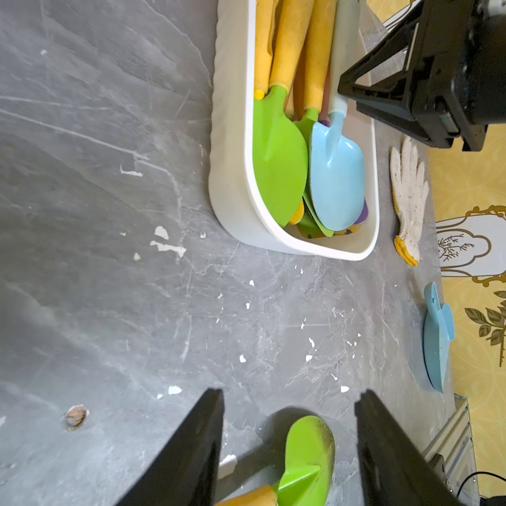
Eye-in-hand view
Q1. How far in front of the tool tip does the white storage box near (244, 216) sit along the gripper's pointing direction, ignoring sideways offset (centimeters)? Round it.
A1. 11 centimeters from the fingertips.

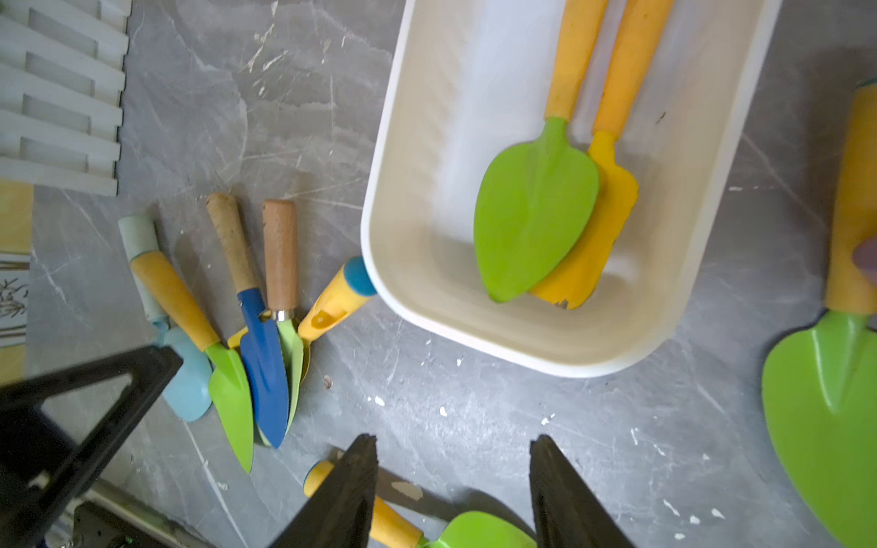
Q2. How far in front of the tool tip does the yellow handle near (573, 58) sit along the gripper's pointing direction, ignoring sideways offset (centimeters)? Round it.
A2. 15 centimeters from the fingertips.

